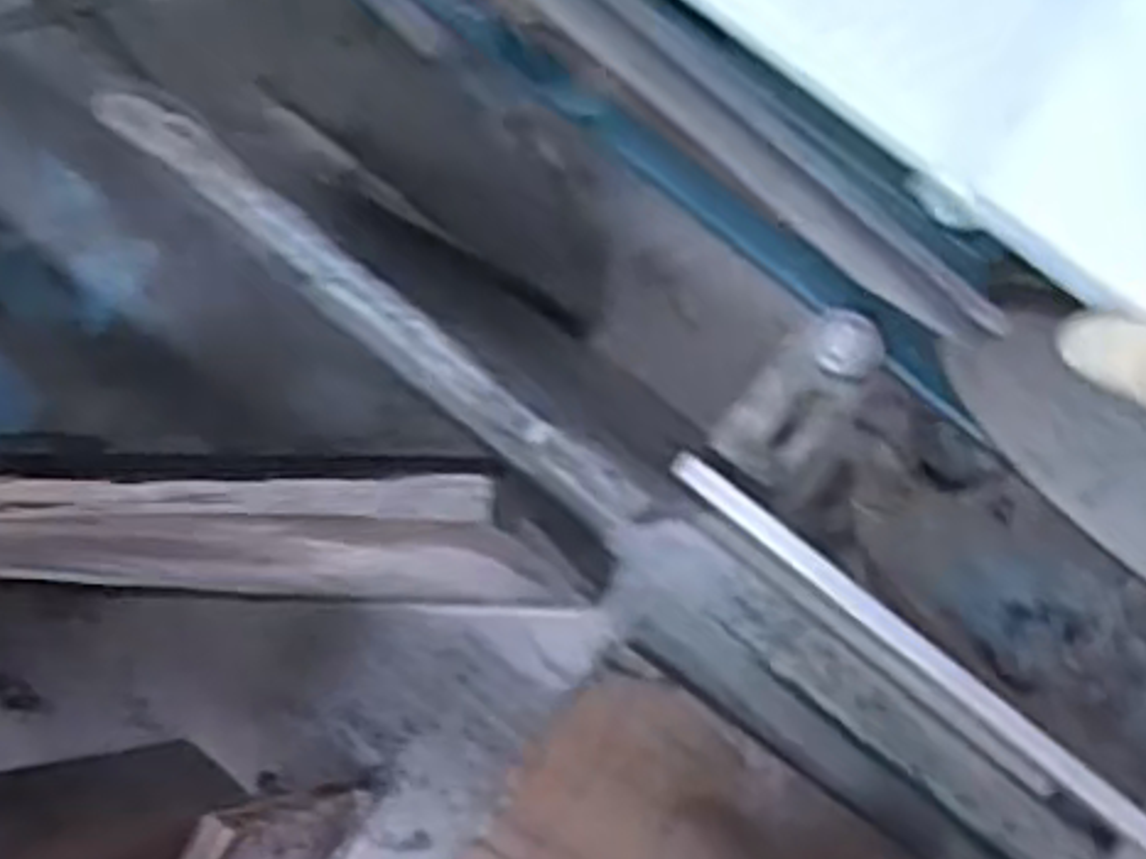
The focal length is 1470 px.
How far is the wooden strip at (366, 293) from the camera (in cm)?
62.1
